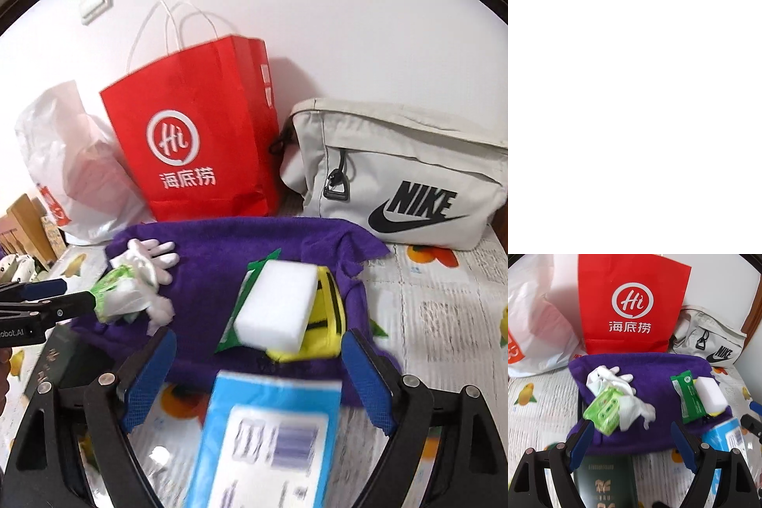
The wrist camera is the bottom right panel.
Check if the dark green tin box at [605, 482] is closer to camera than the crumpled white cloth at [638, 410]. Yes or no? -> Yes
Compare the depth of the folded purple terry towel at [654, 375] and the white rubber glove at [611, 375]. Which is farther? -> The folded purple terry towel
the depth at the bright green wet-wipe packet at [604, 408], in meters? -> 0.176 meters
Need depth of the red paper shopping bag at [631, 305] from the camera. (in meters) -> 0.216 meters
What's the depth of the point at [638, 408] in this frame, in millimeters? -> 198 millimeters
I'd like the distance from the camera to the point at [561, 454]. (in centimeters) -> 5.6 centimeters
